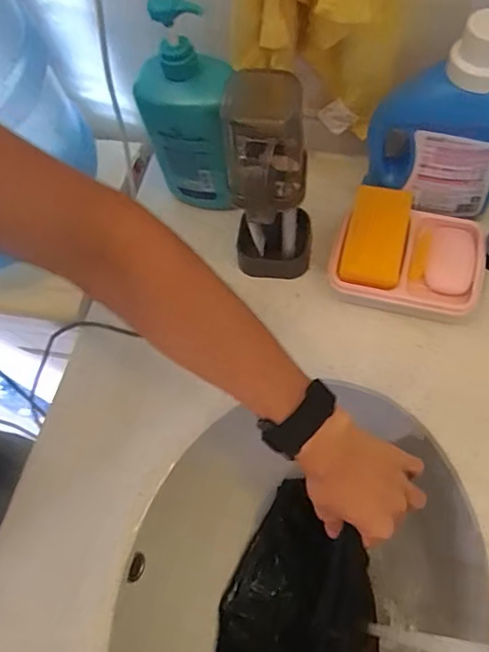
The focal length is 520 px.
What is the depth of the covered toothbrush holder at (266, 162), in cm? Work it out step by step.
Opposite edges: (260, 68), (275, 278)
Physical span ≈ 20.7 cm
Apparent span = √((275 - 260)² + (278 - 68)²) = 211 px
Distance from the camera = focal length · physical span / apparent span = 520 · 20.7 / 211 = 51.0 cm
